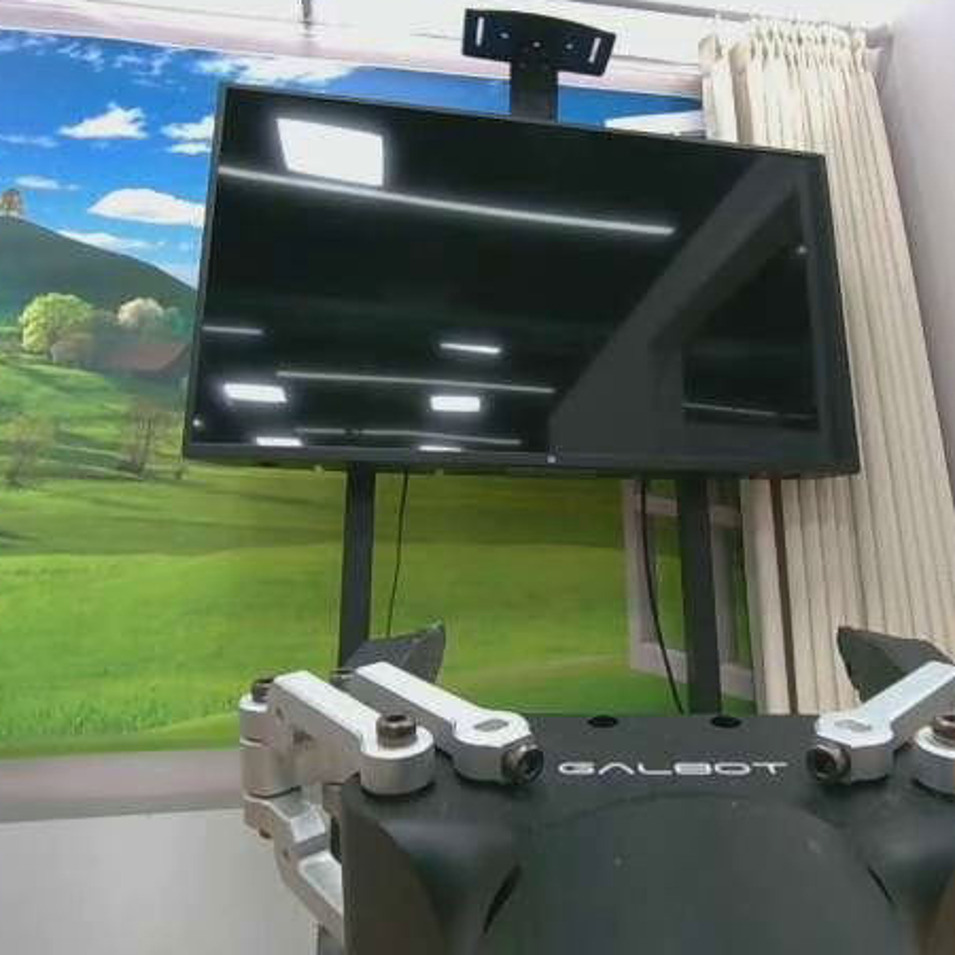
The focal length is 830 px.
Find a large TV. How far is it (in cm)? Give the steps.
Pixel: (440, 287)
Edge pixels: (203, 270), (843, 326)
Apparent span = √((843 - 203)² + (326 - 270)²) = 642 px
True span ≈ 94.5 cm
Distance = focal length · true span / apparent span = 830 · 94.5 / 642 = 122.2 cm
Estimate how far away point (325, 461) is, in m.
1.096
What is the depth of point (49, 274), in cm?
133.7
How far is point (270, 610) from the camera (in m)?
1.266
